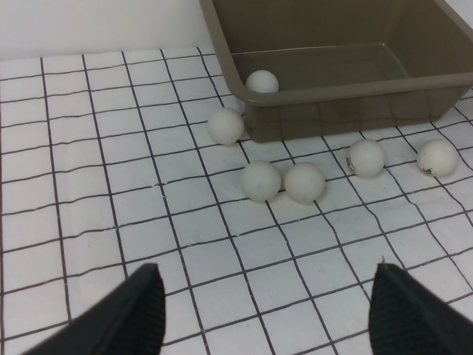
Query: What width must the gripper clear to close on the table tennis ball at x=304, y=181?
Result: 1.6 in
